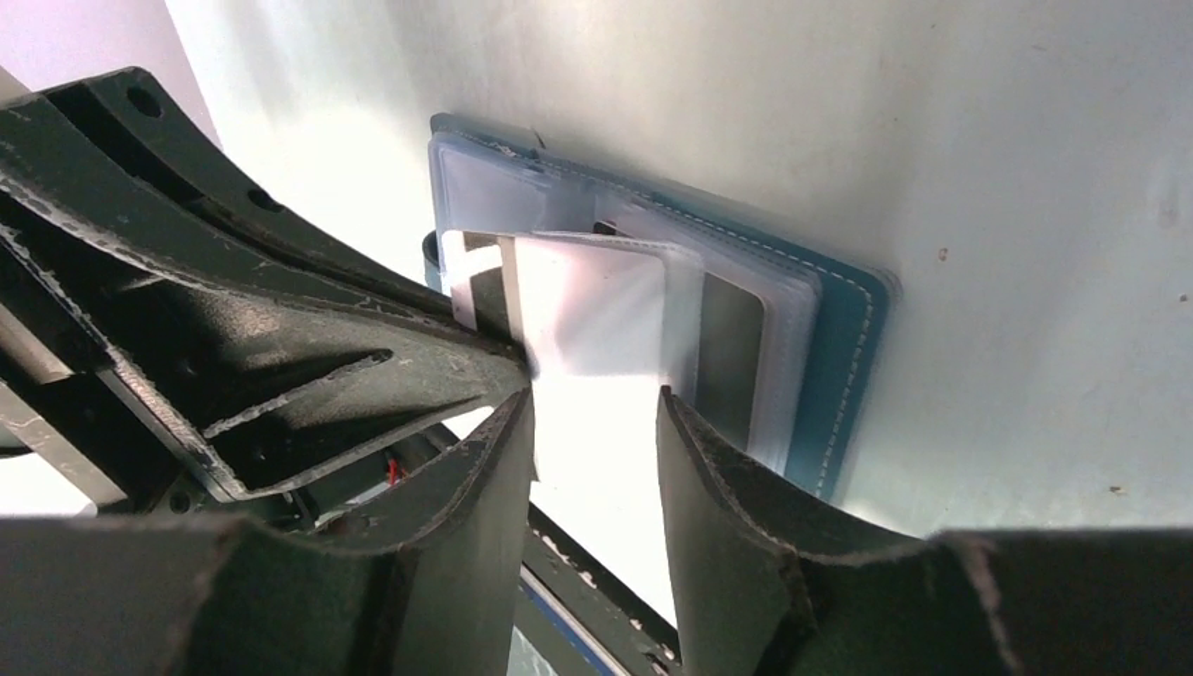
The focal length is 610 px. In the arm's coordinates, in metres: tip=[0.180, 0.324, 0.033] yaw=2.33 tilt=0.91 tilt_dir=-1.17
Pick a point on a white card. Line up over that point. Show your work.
White card: pixel (597, 317)
Where the gripper would land: (621, 392)
Offset right in the picture: about -0.008 m
Offset up in the picture: about 0.020 m
Picture right, in the arm's axes = (cos(yaw), sin(yaw)) = (cos(2.33), sin(2.33)) = (-0.688, 0.725)
Picture up, in the arm's axes = (-sin(yaw), cos(yaw)) = (-0.725, -0.688)
Move = offset right * picture right + offset up * picture up = -0.008 * (-0.688, 0.725) + 0.020 * (-0.725, -0.688) = (-0.009, -0.020) m
New position = tip + move = (0.180, 0.324) + (-0.009, -0.020) = (0.171, 0.304) m
Distance to move = sqrt((-0.009)^2 + (-0.020)^2) = 0.022 m
Already lined up (within 0.02 m)? 0.022 >= 0.02, so no
